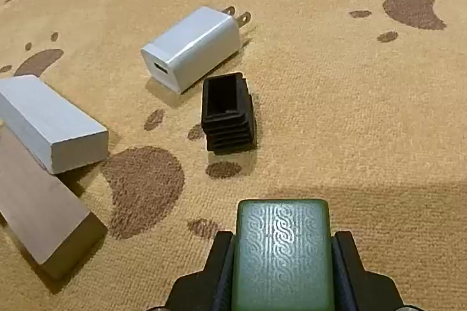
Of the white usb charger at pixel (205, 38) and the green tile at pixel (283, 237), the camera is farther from the white usb charger.
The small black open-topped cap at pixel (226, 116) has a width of 1.9 cm.
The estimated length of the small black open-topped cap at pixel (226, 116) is 3.1 cm.
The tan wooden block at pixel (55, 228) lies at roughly 12.5 cm from the camera.
